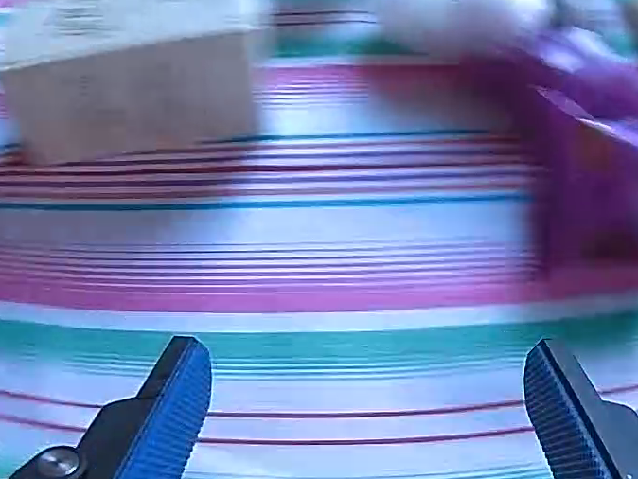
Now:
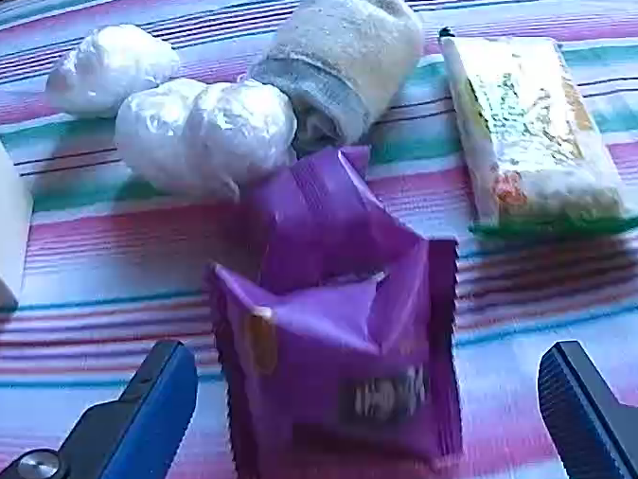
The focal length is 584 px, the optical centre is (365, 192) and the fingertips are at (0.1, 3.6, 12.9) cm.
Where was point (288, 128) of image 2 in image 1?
[549, 8]
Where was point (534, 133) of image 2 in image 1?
out of view
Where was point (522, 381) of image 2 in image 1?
out of view
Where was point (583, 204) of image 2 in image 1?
out of view
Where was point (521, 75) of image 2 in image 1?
out of view
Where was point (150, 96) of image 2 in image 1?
out of view
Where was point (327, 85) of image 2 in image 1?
out of view
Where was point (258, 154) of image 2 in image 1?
[527, 24]
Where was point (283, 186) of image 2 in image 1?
[552, 48]
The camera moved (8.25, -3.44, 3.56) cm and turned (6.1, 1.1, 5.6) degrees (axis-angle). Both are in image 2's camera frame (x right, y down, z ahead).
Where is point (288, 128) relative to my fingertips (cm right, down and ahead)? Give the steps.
Match in image 1: (549, 8)
Lens distortion: noticeable, but triangulation still works here
Without the rotation = (549, 8) rotated by (-6.1, -1.1, -5.6) degrees = (517, 59)
Parallax in x = 517 - 288 = 229 px
Pixels from centre = 517 - 365 = 152 px
Depth = (focal length * move right - pixels from centre * move ahead) / parallax = (584 * 8.25 - 152 * 3.56) / 229 = (4818 - 541.12) / 229 = 4276.88 / 229 = 18.7 cm
Right of the camera = (x - centre x) * depth / focal length = (288 - 365) * 18.7 / 584 = -2.5 cm
Down from the camera = (y - centre y) * depth / focal length = (128 - 192) * 18.7 / 584 = -2.0 cm
From the fingertips = (right, down, depth) - fingertips = (-2.5, -2.0, 18.7) - (0.1, 3.6, 12.9) = (-2.6, -5.6, 5.8) cm
Between the fingers? no
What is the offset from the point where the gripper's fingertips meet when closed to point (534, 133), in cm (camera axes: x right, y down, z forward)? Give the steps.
Match in image 1: out of view, so can't triangulate
Depth: about 19.0 cm
Right of the camera: about 5.7 cm
Down from the camera: about -2.0 cm
From the fingertips = (right, down, depth) - fingertips = (5.7, -2.0, 19.0) - (0.1, 3.6, 12.9) = (5.6, -5.6, 6.1) cm
Between the fingers? no
